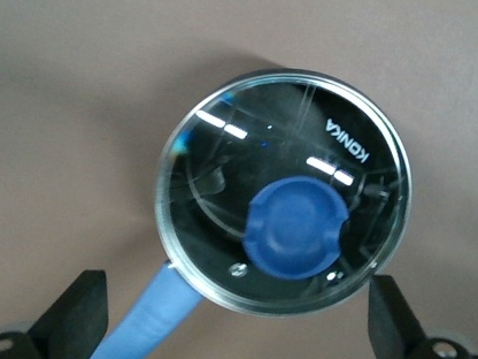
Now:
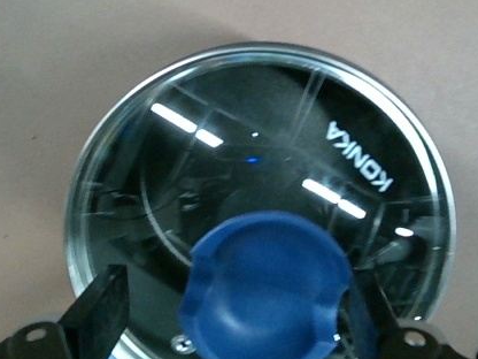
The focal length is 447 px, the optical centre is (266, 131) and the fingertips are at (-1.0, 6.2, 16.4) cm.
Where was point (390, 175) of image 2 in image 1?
[367, 151]
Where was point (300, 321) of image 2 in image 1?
[317, 241]
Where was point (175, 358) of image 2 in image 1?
[230, 283]
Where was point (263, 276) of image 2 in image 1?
[294, 215]
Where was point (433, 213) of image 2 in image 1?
[396, 175]
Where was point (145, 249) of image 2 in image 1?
[188, 208]
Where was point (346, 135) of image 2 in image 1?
[338, 127]
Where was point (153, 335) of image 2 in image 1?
[214, 267]
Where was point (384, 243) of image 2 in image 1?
[365, 196]
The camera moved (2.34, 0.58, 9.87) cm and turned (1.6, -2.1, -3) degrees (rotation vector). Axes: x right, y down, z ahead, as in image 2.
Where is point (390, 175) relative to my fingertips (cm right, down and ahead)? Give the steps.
In image 1: (367, 151)
Lens distortion: small
Without the rotation = (367, 151) rotated by (-1.6, 2.1, 3) degrees = (383, 170)
Parallax in x = 383 − 390 = -7 px, too small to triangulate
Depth ≈ 19.9 cm
Right of the camera = (x − centre x) × depth ÷ focal length = (390 − 266) × 19.9 ÷ 447 = 5.5 cm
Down from the camera = (y − centre y) × depth ÷ focal length = (175 − 131) × 19.9 ÷ 447 = 2.0 cm
From the fingertips = (right, down, depth) − fingertips = (5.5, 2.0, 19.9) − (-1.0, 6.2, 16.4) = (6.5, -4.2, 3.5) cm
Between the fingers? no
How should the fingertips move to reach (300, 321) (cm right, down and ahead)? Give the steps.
In image 1: (317, 241)
Lens distortion: small
Without the rotation = (317, 241) rotated by (-1.6, 2.1, 3) degrees = (328, 258)
Parallax in y = 258 − 321 = -63 px
Pixels from centre = 258 − 131 = 127 px
Depth = (focal length × move down − pixels from centre × move ahead) ÷ parallax = (447 × 0.58 − 127 × 9.87) ÷ (-63) = (259.26 − 1253.49) ÷ (-63) = -994.23 ÷ (-63) = 15.8 cm
Right of the camera = (x − centre x) × depth ÷ focal length = (300 − 266) × 15.8 ÷ 447 = 1.2 cm
Down from the camera = (y − centre y) × depth ÷ focal length = (321 − 131) × 15.8 ÷ 447 = 6.7 cm
From the fingertips = (right, down, depth) − fingertips = (1.2, 6.7, 15.8) − (-1.0, 6.2, 16.4) = (2.2, 0.5, -0.6) cm
Between the fingers? maybe
